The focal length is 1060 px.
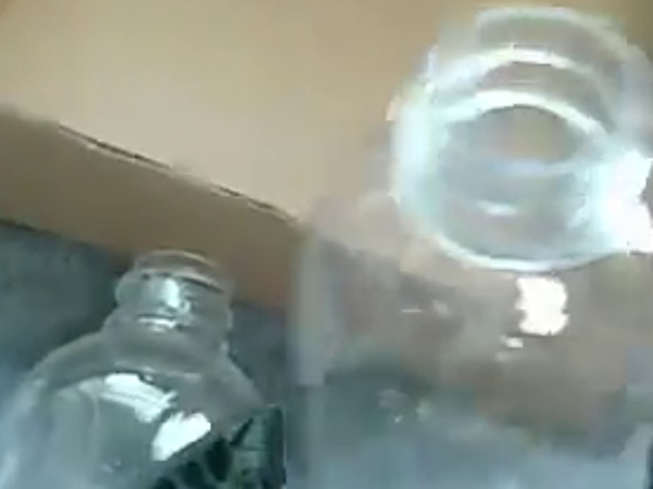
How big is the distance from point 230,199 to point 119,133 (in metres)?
0.06

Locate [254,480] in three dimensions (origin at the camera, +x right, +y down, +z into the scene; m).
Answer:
(-0.008, 0.025, 0.116)

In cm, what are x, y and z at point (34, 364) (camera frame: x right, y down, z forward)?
(-5.0, 2.1, 18.8)

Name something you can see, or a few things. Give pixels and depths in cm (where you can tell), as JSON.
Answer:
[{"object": "bare bottle", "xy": [516, 284]}, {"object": "cardboard box", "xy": [31, 138], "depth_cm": 17.1}]

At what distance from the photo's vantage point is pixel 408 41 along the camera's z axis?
226mm

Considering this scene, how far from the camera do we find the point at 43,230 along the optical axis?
199 millimetres

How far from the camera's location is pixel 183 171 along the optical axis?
16.4 centimetres

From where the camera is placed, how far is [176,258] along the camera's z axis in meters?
0.19

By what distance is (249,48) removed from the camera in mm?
224

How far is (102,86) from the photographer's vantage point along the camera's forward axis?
0.22 metres

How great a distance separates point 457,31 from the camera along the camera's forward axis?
0.747ft

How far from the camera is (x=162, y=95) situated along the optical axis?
0.22 meters
